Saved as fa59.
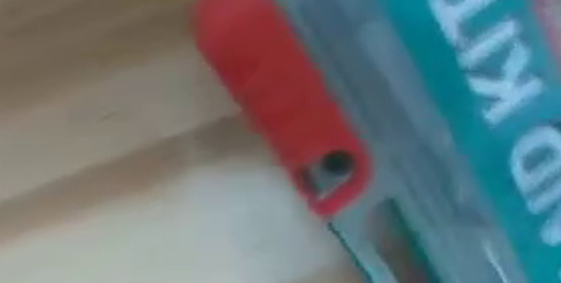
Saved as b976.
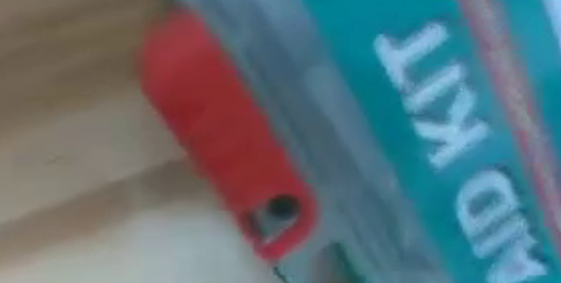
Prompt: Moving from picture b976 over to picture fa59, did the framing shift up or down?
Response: Down.

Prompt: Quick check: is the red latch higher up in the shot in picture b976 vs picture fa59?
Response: No.

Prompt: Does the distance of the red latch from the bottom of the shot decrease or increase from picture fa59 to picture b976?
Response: Decrease.

